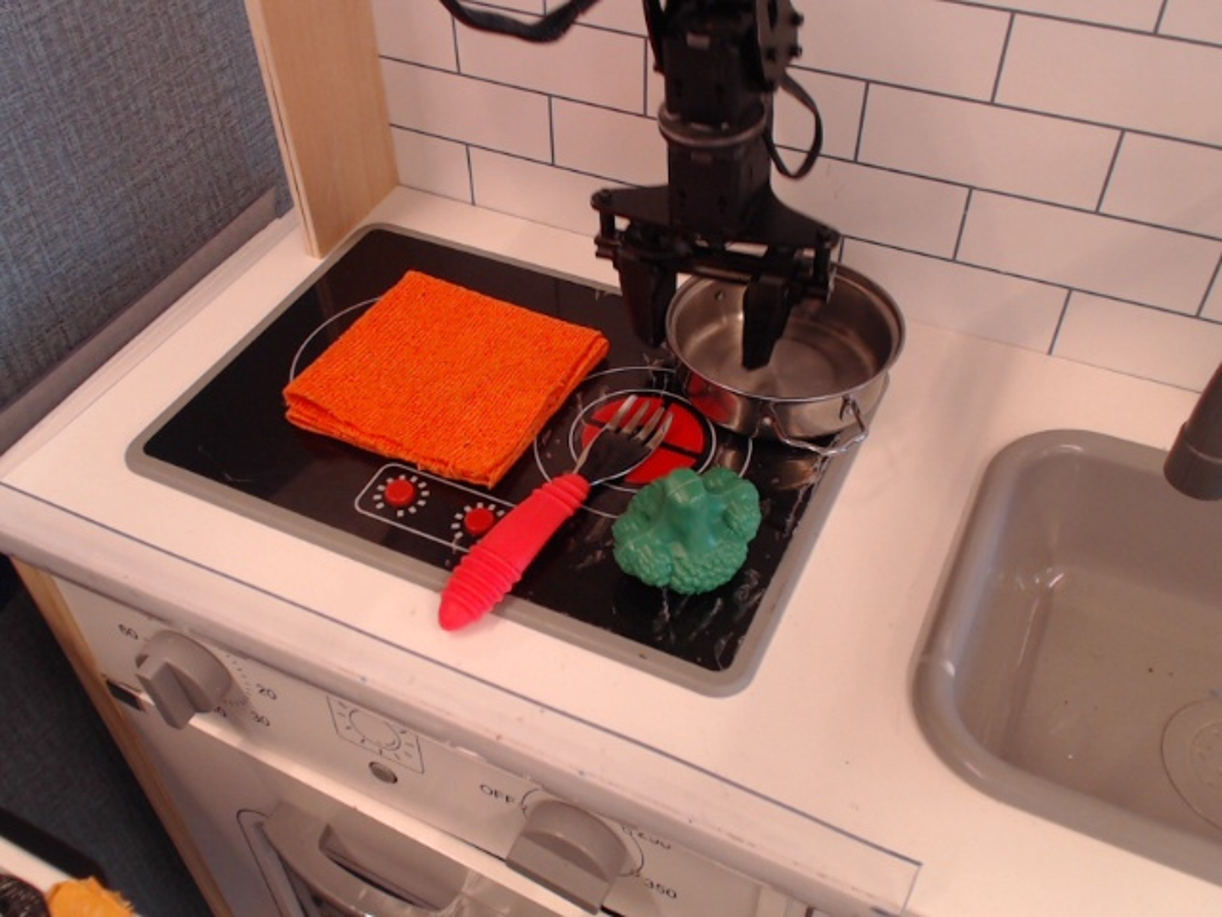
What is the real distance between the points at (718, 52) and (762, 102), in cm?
4.6
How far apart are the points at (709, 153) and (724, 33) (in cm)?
4.1
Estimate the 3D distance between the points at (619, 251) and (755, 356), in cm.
7.2
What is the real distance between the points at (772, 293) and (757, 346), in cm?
3.1
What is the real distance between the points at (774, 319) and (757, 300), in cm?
1.1
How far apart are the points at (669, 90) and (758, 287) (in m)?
0.086
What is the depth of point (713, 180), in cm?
43.8
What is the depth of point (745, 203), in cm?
45.5
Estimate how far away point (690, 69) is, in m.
0.410
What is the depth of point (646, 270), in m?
0.478
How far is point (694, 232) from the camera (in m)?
0.457
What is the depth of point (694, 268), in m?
0.480
